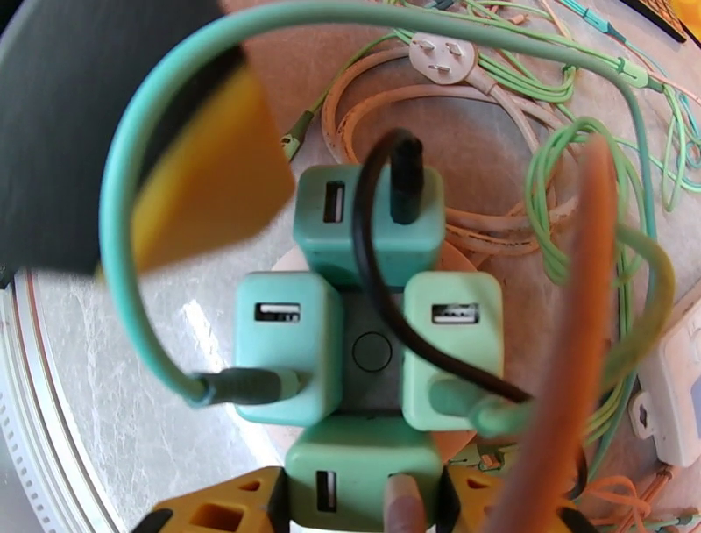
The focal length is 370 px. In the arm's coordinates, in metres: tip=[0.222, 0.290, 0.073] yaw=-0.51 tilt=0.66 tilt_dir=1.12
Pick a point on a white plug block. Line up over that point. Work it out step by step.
White plug block: pixel (443, 60)
Spot straight below the gripper: (370, 470)
Gap right in the image ≈ 0.041 m
Gap up in the image ≈ 0.179 m
Image right, in the arm's axes = (cos(yaw), sin(yaw)) = (cos(-0.51), sin(-0.51)) = (0.873, -0.488)
Image up, in the arm's axes = (-sin(yaw), cos(yaw)) = (0.488, 0.873)
Move = gap right × image right + gap up × image up = 0.041 × (0.873, -0.488) + 0.179 × (0.488, 0.873) = (0.123, 0.136) m
Target = tip + move = (0.222, 0.290) + (0.123, 0.136) = (0.345, 0.426) m
Distance to move = √(0.123² + 0.136²) = 0.183 m
Lined up before the move (within 0.02 m)? 0.183 ≥ 0.02, so no
